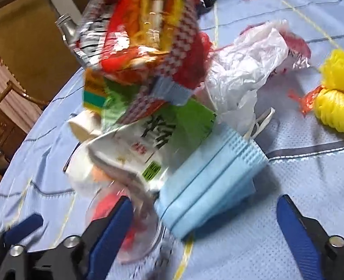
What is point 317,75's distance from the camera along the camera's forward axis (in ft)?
0.531

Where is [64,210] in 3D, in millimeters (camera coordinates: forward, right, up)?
(214, -125, -78)

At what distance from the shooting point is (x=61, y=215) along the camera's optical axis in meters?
0.210

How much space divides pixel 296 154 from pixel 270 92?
75mm

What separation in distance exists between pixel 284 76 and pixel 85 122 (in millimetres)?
193

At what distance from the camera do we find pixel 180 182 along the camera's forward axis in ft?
0.397

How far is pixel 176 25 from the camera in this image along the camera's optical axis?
0.089 metres

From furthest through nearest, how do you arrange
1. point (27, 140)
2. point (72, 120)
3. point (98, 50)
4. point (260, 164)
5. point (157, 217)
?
point (27, 140), point (72, 120), point (157, 217), point (98, 50), point (260, 164)

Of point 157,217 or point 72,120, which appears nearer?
point 157,217

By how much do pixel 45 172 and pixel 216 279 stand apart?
0.308 m

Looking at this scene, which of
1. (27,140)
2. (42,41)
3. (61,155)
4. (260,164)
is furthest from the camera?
(42,41)

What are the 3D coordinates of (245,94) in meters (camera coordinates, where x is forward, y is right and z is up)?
(0.144, 0.052, 0.033)

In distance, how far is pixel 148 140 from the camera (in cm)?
13.1

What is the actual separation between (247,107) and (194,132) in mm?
43

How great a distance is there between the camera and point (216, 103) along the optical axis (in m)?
0.144

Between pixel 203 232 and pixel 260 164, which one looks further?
pixel 203 232

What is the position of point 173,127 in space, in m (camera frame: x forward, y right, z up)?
(0.132, 0.001, 0.007)

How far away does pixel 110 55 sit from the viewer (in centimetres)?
11.7

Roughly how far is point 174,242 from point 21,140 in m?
1.243

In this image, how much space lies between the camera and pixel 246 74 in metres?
0.147

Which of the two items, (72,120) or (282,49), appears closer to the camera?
(282,49)

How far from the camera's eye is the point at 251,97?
0.465ft

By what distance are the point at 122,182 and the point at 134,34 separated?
0.315 feet
